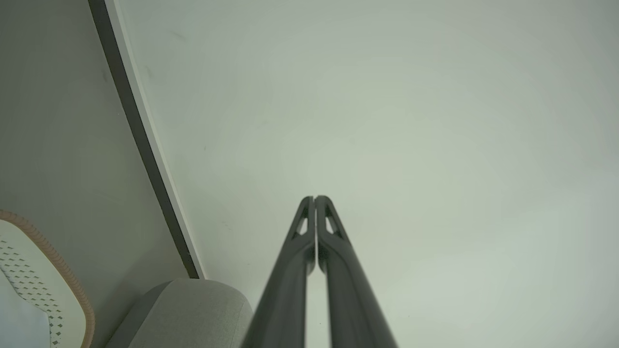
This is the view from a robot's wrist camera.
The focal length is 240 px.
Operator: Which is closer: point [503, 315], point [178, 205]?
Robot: point [178, 205]
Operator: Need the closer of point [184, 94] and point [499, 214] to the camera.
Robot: point [184, 94]
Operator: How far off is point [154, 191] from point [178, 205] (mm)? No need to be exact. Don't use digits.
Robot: eighty-six millimetres
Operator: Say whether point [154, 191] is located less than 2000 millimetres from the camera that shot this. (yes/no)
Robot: yes
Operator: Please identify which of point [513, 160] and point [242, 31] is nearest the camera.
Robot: point [242, 31]
